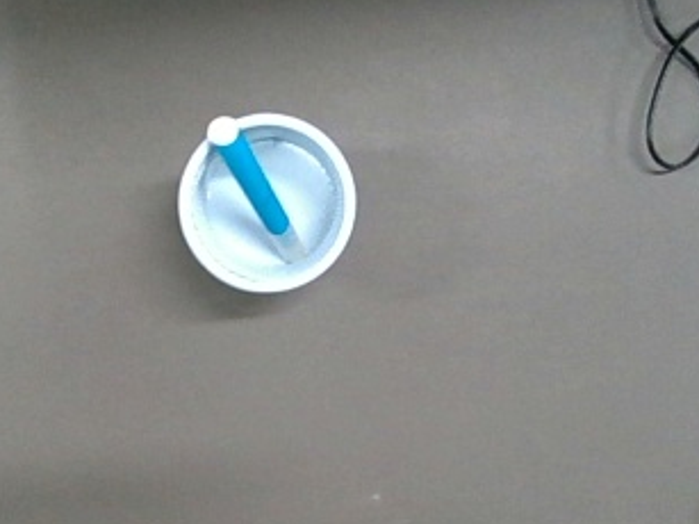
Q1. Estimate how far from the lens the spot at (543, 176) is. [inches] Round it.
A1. About 23in from the camera.

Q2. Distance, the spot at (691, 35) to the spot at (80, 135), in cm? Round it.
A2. ~37cm

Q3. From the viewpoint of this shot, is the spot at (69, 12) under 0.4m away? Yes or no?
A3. No

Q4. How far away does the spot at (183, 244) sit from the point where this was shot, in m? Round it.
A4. Estimated at 0.55m.

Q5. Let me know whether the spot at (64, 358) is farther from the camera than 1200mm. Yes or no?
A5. No

